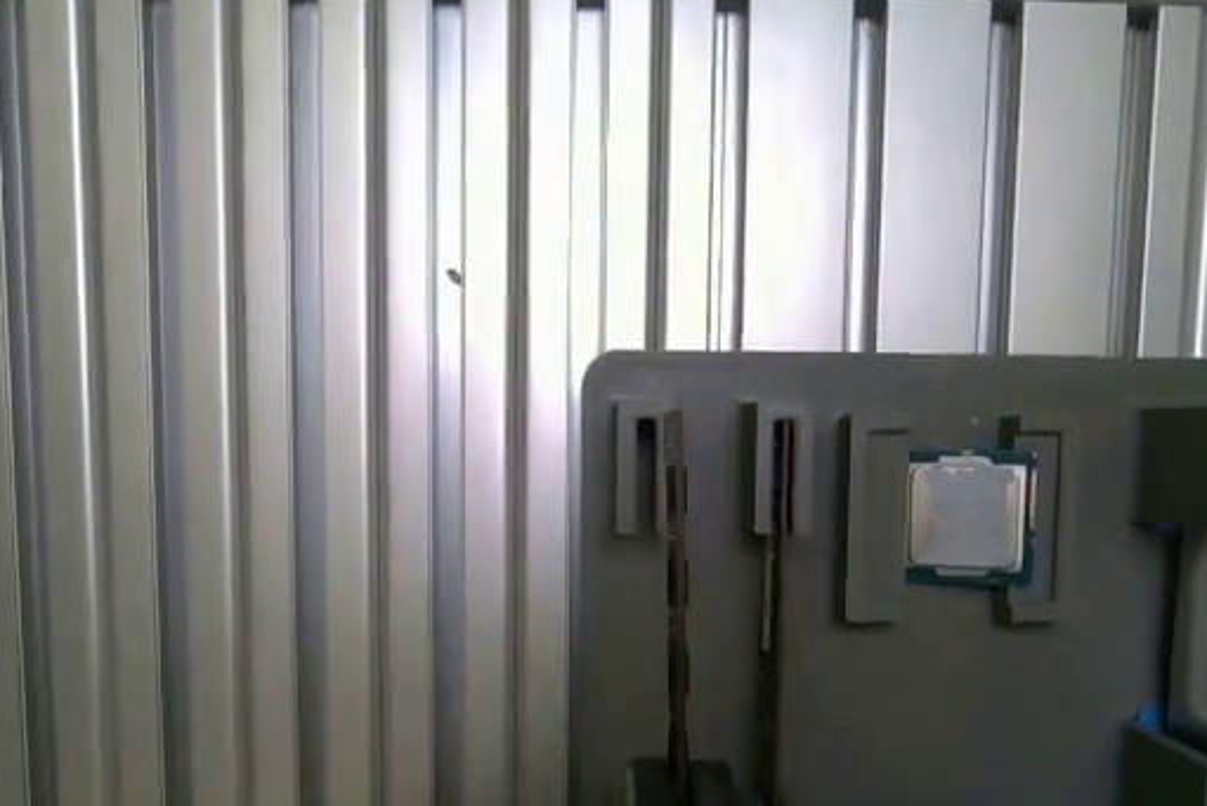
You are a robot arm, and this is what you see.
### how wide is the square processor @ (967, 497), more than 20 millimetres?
Yep

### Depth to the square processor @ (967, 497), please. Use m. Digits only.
0.257

